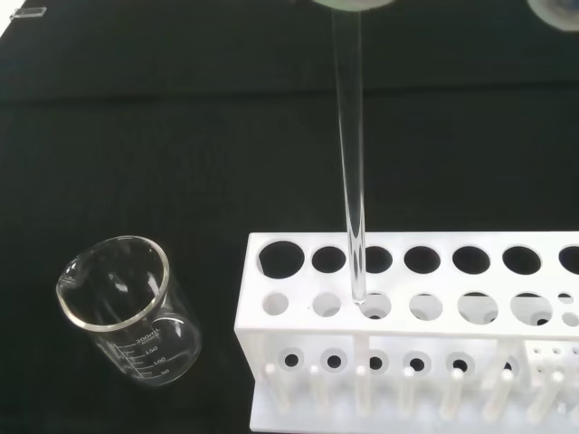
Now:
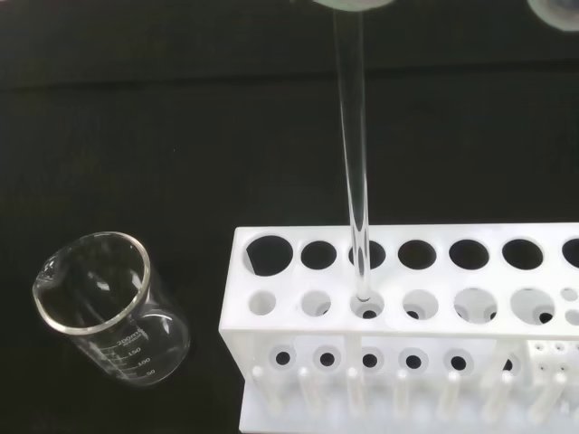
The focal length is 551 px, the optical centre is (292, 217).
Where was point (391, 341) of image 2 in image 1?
[396, 343]
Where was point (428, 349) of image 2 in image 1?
[431, 352]
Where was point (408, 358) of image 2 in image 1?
[412, 361]
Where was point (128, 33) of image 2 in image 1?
[142, 49]
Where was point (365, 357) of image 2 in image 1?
[371, 359]
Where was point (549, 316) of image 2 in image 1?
[546, 320]
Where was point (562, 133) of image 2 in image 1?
[558, 149]
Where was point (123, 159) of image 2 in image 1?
[137, 169]
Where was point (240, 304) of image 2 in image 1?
[254, 304]
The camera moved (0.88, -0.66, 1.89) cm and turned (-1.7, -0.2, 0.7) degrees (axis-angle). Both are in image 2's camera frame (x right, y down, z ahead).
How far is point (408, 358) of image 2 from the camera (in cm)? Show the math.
Same point in image 1: (412, 361)
Lens distortion: small
Without the rotation = (412, 361) rotated by (1.7, 0.2, -0.7) degrees = (415, 342)
Parallax in y = 342 - 358 = -16 px
Pixels from centre = 342 - 217 = 125 px
Depth = (focal length * move down - pixels from centre * move ahead) / parallax = (551 * (-0.66) - 125 * 1.89) / (-16) = (-363.66 - 236.25) / (-16) = -599.91 / (-16) = 37.5 cm
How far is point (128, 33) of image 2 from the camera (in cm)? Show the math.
Same point in image 1: (142, 49)
Lens distortion: small
Without the rotation = (142, 49) rotated by (1.7, 0.2, -0.7) degrees = (140, 33)
Parallax in x = 140 - 128 = 12 px
Pixels from centre = 140 - 292 = -152 px
Depth = (focal length * move right - pixels from centre * move ahead) / parallax = (551 * 0.88 - (-152) * 1.89) / 12 = (484.88 - (-287.28)) / 12 = 772.16 / 12 = 64.3 cm
